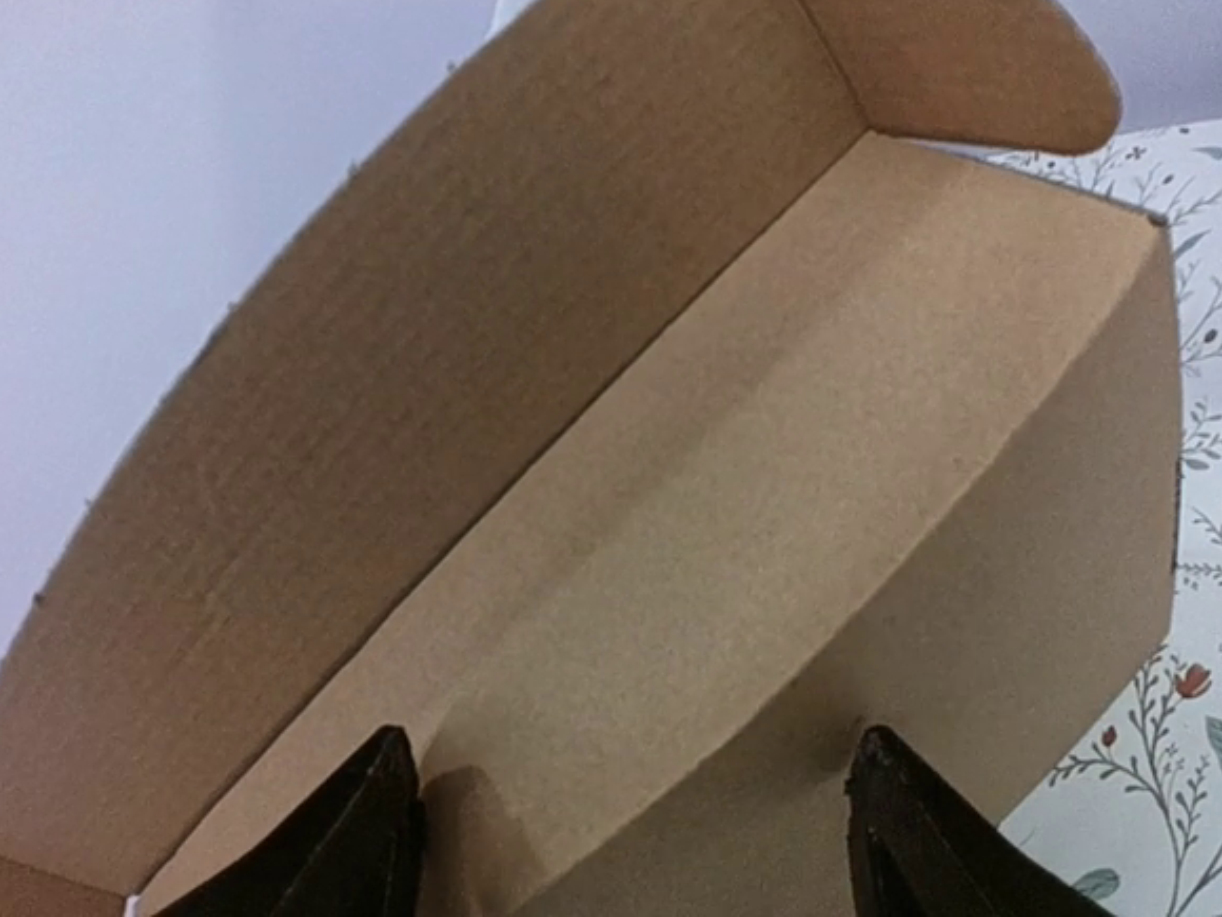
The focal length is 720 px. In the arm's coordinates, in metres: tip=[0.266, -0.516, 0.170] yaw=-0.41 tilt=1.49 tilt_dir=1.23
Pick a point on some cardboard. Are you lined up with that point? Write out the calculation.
Cardboard: at (683, 422)
Where the gripper would land if lowered vertically: (634, 772)
Gap right in the image ≈ 0.025 m
Gap up in the image ≈ 0.046 m
Image right, in the arm's axes = (cos(yaw), sin(yaw)) = (cos(-0.41), sin(-0.41)) = (0.917, -0.399)
Image up, in the arm's axes = (-sin(yaw), cos(yaw)) = (0.399, 0.917)
Move = gap right × image right + gap up × image up = 0.025 × (0.917, -0.399) + 0.046 × (0.399, 0.917) = (0.041, 0.032) m
Target = tip + move = (0.266, -0.516) + (0.041, 0.032) = (0.307, -0.484) m
Length of the move = √(0.041² + 0.032²) = 0.052 m
Lined up (within 0.02 m)? 0.052 ≥ 0.02, so no
